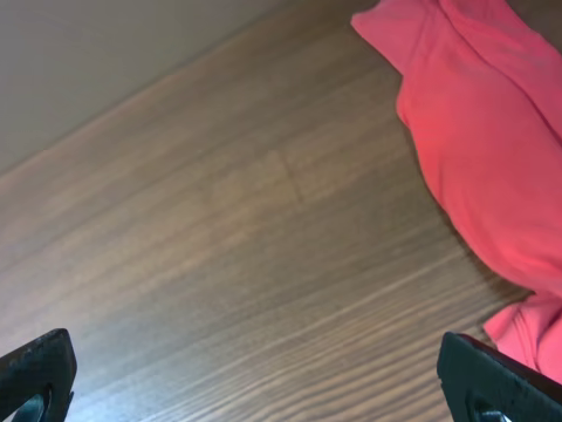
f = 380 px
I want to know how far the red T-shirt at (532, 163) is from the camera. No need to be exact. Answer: About 13 inches.
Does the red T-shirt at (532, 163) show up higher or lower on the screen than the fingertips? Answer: The red T-shirt at (532, 163) is higher in the frame.
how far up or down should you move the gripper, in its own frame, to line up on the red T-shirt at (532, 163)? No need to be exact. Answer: Down by 1 inch.
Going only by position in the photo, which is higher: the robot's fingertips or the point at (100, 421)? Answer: In the photo, the robot's fingertips appear higher than the point at (100, 421).
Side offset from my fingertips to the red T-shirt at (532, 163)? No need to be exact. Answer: Right by 9 inches.
